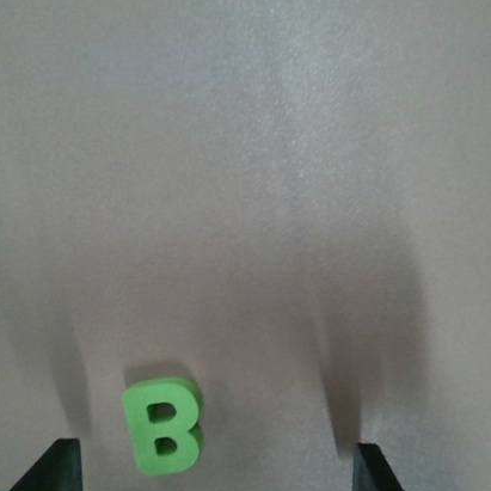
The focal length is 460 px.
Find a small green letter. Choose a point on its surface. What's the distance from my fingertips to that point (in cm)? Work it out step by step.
Where the fingertips would meet: pixel (218, 464), depth ≈ 16.4 cm
Small green letter: pixel (163, 406), depth ≈ 15.7 cm
Ahead = object depth − fingertip depth = 15.7 − 16.4 = -0.7 cm
Right of the fingertips ≈ -1.8 cm
Down from the fingertips ≈ -2.2 cm
Total distance = √(ahead² + right² + down²) = √((-0.7)² + (-1.8)² + (-2.2)²) = 2.9 cm
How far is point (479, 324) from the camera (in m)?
0.148
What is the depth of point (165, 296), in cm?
15.4
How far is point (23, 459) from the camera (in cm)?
16.6
